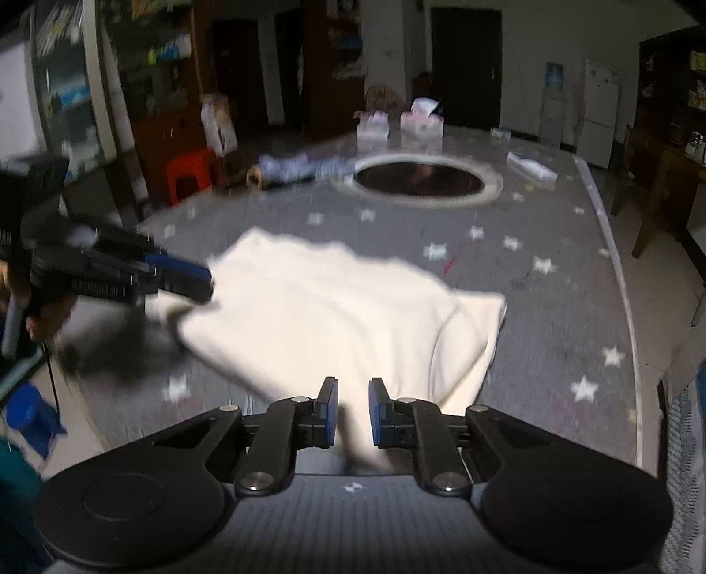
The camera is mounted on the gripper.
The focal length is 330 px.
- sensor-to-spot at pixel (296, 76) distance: 3.66 metres.
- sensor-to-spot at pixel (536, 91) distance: 3.33 metres.
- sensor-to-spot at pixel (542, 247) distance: 0.35 metres.
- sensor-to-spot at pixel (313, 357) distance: 0.21 metres.
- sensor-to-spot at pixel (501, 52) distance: 3.22 metres.
